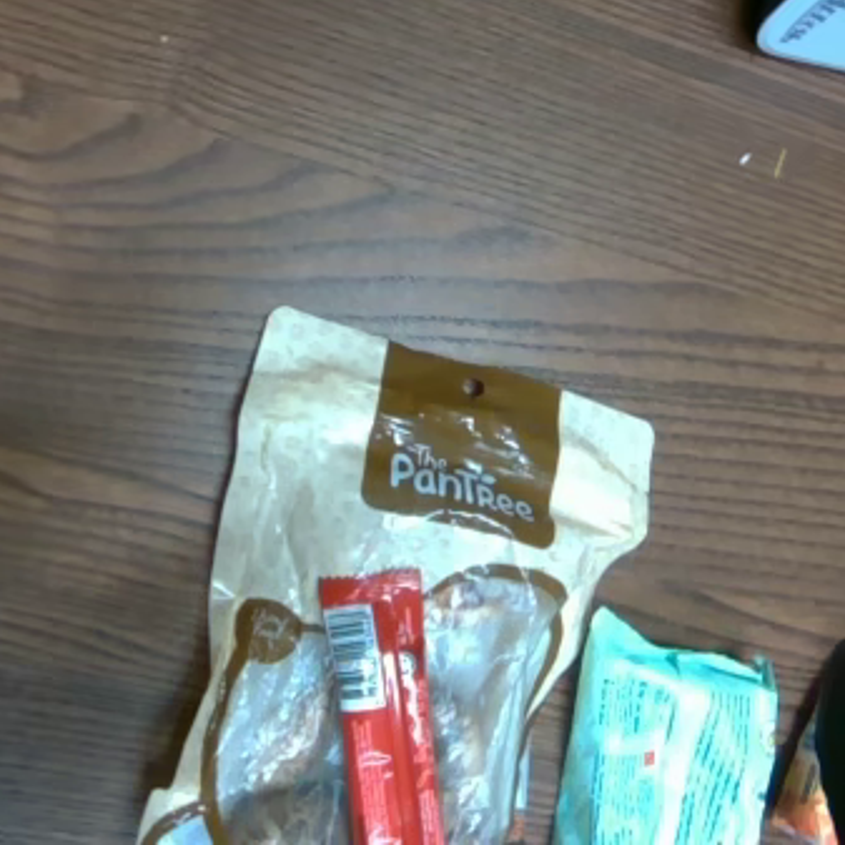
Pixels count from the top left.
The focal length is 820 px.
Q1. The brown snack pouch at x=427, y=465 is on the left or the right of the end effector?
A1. Right, that's it.

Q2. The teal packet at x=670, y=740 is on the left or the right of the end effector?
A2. Right, that's it.

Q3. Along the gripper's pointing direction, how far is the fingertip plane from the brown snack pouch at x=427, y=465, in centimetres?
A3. 16.4 cm along the approach axis.

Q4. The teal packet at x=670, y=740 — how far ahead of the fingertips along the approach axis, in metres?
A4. 0.134 m more.

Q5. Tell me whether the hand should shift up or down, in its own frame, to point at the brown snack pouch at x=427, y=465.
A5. The gripper should go down.

